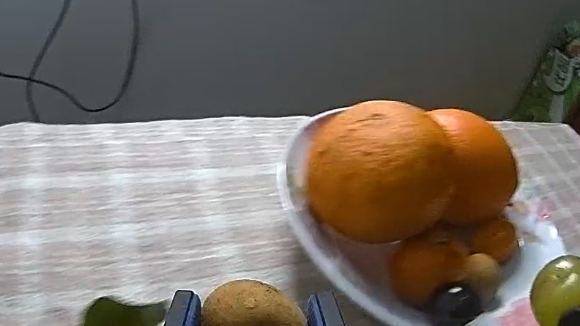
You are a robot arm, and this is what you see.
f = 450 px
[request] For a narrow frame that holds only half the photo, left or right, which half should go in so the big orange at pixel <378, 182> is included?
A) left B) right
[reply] B
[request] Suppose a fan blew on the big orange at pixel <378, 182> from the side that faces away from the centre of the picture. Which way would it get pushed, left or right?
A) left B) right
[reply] A
